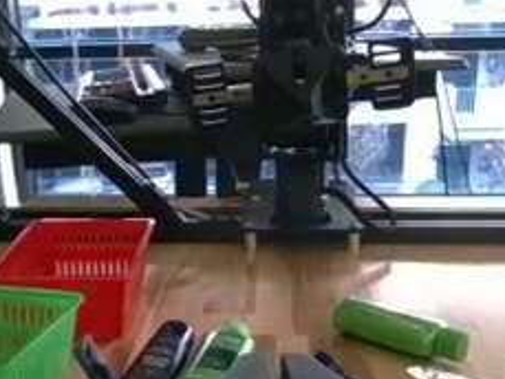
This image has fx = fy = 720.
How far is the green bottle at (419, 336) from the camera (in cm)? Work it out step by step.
Real size ≈ 10.1 cm
Edges: (333, 312), (467, 350)
Size in the image = sqrt((467 - 333)^2 + (350 - 312)^2) = 139 px
Depth = focal length * real size / size in the image = 720 * 10.1 / 139 = 52.3 cm
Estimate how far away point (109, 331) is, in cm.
54.4
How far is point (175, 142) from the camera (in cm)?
114.0
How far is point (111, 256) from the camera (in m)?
0.66
